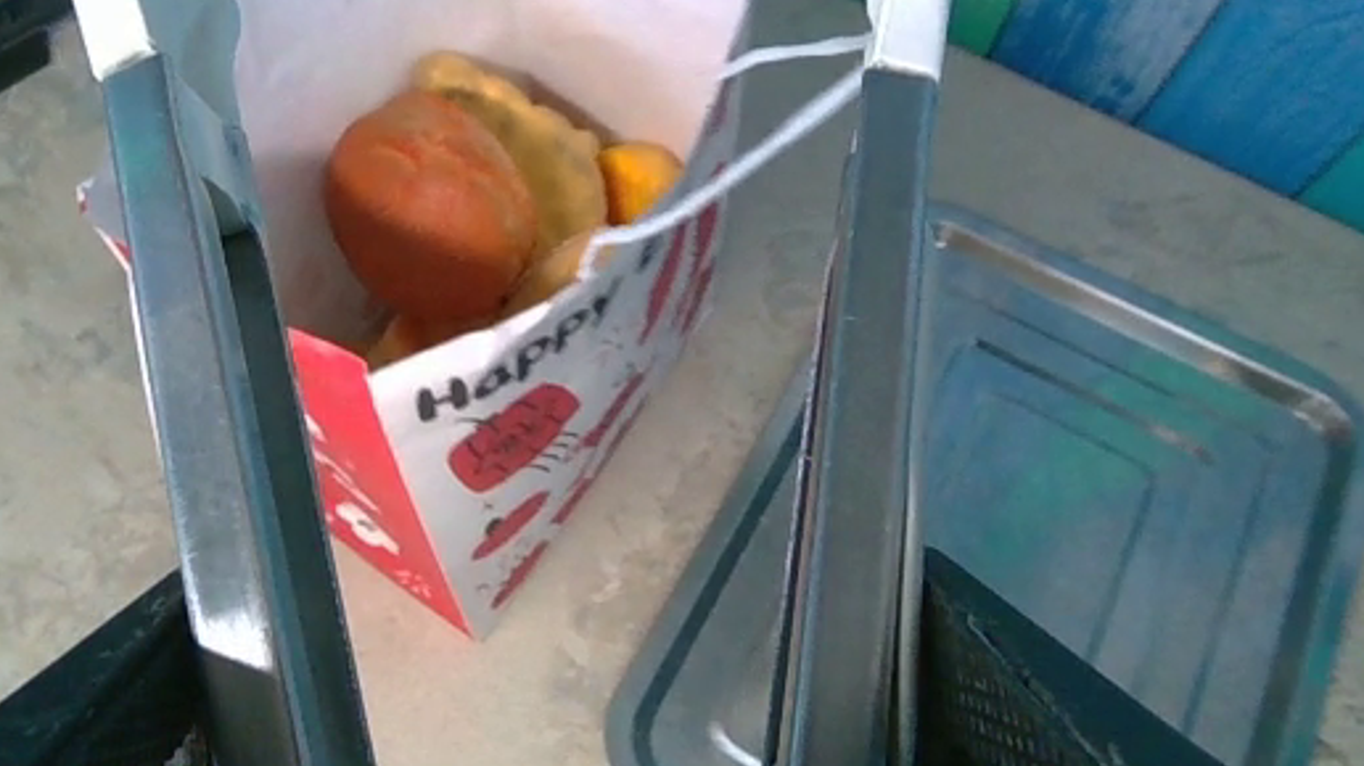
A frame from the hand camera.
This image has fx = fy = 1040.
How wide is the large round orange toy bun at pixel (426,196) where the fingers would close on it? 8.8 cm.
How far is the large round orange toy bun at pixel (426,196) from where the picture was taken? 38.3 cm.
